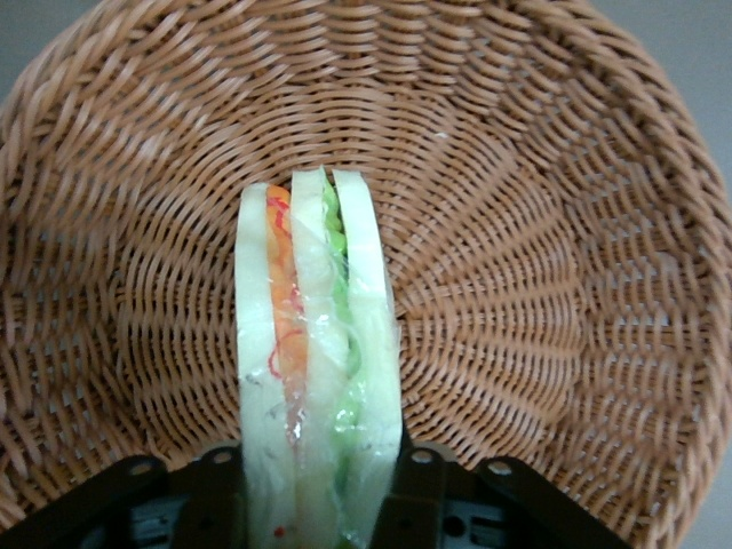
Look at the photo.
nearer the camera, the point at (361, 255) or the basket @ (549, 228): the point at (361, 255)
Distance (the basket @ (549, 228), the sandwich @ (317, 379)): 13.6 centimeters
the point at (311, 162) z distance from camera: 19.4 centimeters
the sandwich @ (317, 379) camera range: 12.2 centimeters
